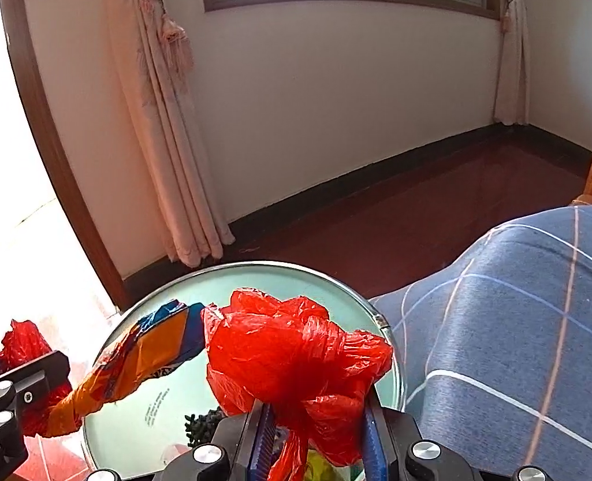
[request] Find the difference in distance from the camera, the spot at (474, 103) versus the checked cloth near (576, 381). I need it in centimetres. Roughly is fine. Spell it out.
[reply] One hundred seventy-four centimetres
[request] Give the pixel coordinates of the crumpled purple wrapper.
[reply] Not in the image
